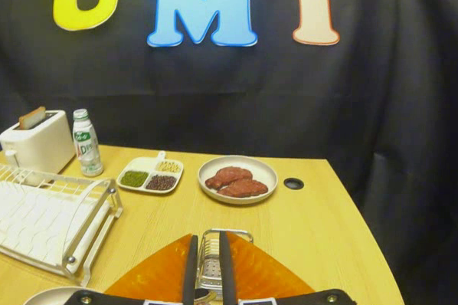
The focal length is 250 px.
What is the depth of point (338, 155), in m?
0.86
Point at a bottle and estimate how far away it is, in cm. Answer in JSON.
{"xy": [84, 132], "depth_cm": 57.0}
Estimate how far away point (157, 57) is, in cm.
75.9
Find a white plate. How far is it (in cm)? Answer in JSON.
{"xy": [254, 165], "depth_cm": 67.8}
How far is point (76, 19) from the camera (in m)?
0.69
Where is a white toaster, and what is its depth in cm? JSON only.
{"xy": [40, 148], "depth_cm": 52.4}
